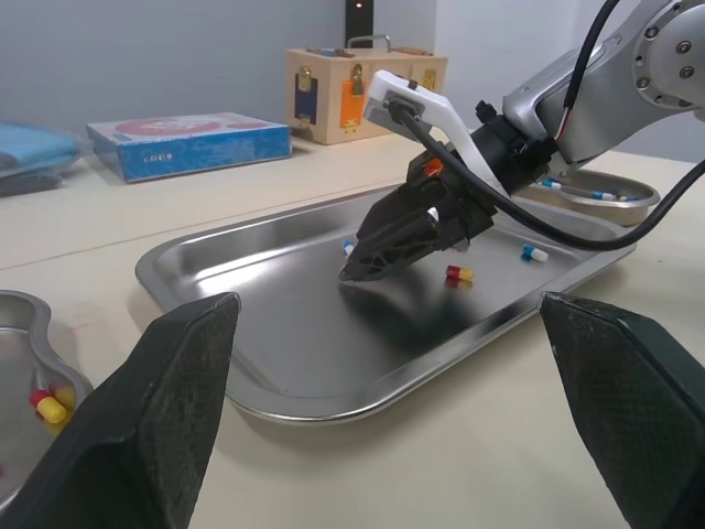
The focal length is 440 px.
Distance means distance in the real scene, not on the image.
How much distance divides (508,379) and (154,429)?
17.5 cm

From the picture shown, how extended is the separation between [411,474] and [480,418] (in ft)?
0.137

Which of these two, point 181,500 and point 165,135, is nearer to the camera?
point 181,500

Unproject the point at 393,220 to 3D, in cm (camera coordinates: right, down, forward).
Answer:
(2.4, -2.7, 27.1)

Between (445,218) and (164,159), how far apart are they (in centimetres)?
40.5

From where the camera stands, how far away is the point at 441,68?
0.805m

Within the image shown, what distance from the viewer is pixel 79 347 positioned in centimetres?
22.0

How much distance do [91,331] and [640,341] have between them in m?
0.250

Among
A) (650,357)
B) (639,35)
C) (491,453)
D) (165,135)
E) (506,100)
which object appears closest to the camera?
(650,357)

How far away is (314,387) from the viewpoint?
0.639ft

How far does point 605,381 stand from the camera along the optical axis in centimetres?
7.7

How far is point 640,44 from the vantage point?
209mm

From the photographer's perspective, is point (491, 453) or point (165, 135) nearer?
point (491, 453)

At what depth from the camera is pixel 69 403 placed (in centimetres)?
17.6

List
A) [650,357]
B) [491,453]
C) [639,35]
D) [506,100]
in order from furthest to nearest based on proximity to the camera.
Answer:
[506,100] > [639,35] > [491,453] > [650,357]

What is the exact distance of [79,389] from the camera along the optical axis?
17.1 centimetres

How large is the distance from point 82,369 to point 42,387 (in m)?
0.018

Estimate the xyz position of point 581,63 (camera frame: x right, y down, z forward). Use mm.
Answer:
(116, -104, 222)

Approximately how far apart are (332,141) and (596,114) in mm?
501

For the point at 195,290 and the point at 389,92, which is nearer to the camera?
the point at 389,92

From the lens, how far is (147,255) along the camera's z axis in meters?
0.277

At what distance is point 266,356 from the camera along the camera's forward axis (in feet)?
0.712

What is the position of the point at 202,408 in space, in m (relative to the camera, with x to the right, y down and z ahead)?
(-0.027, 0.025, 0.077)
